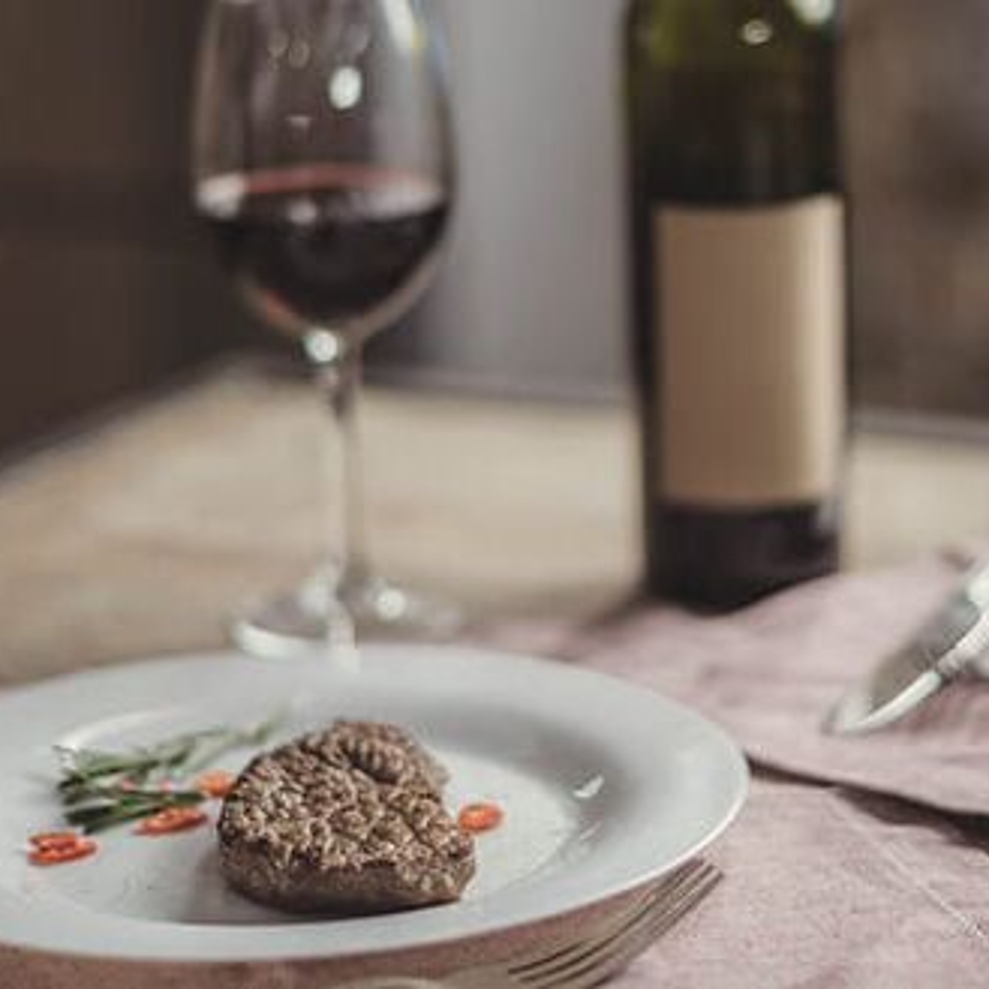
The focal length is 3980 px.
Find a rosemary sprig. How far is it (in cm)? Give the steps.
Location: (139, 771)
Edge pixels: (61, 804), (281, 722)
Size in pixels = √((281 − 61)² + (804 − 722)²) = 235 px
Actual size ≈ 7.5 cm
Distance from the camera = focal length × actual size / size in pixels = 3980 × 7.5 / 235 = 127.0 cm
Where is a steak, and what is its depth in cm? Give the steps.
Location: (344, 825)
Edge pixels: (217, 822), (470, 840)
Size in pixels = √((470 − 217)² + (840 − 822)²) = 254 px
Actual size ≈ 7.5 cm
Distance from the camera = focal length × actual size / size in pixels = 3980 × 7.5 / 254 = 117.5 cm
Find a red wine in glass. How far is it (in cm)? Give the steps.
Location: (326, 241)
Edge pixels: (211, 226), (434, 251)
Size in pixels = √((434 − 211)² + (251 − 226)²) = 224 px
Actual size ≈ 8.2 cm
Distance from the camera = focal length × actual size / size in pixels = 3980 × 8.2 / 224 = 145.7 cm
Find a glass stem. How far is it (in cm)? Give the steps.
Location: (344, 467)
Edge pixels: (338, 341), (347, 593)
Size in pixels = √((347 − 338)² + (593 − 341)²) = 252 px
Actual size ≈ 9.8 cm
Distance from the camera = focal length × actual size / size in pixels = 3980 × 9.8 / 252 = 154.8 cm
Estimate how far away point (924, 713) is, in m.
1.371
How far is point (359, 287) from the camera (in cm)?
146.4
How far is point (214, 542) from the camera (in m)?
1.630
